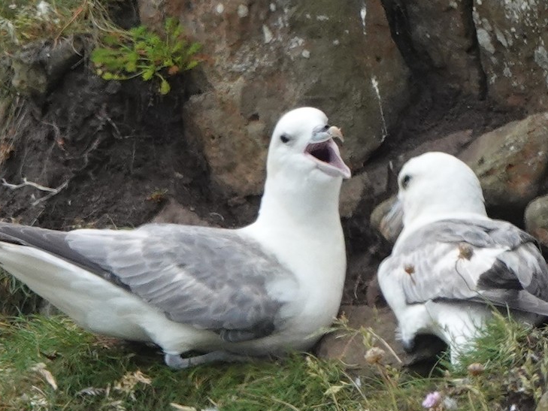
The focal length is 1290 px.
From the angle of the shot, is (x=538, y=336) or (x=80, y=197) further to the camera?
(x=80, y=197)

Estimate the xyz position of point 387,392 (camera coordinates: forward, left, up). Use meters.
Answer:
(3.88, -0.34, -0.56)

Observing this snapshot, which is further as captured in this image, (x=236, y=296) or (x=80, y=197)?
(x=80, y=197)

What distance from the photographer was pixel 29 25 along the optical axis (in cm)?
550

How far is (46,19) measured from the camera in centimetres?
550

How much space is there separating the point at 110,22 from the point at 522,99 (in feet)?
5.74

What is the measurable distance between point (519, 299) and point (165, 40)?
6.95 feet

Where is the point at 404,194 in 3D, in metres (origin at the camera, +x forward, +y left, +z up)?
(4.99, -0.50, 0.04)

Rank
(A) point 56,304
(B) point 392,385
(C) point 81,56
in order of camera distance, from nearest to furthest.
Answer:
1. (B) point 392,385
2. (A) point 56,304
3. (C) point 81,56

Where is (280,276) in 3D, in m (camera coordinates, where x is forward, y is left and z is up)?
(4.53, -0.02, -0.25)

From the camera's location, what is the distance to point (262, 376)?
4415mm

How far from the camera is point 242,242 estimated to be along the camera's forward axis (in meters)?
4.68

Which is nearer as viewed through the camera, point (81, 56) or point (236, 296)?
point (236, 296)

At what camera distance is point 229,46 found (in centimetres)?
532

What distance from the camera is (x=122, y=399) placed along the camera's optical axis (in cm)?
436

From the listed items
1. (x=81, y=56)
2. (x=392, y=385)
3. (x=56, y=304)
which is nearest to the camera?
(x=392, y=385)

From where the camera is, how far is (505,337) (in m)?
3.89

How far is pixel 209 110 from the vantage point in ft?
17.6

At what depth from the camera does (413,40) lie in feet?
18.0

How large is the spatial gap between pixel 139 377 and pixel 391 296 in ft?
3.01

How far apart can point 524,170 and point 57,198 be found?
1958 mm

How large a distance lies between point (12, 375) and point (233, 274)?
2.80ft

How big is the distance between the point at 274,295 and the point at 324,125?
0.66 meters
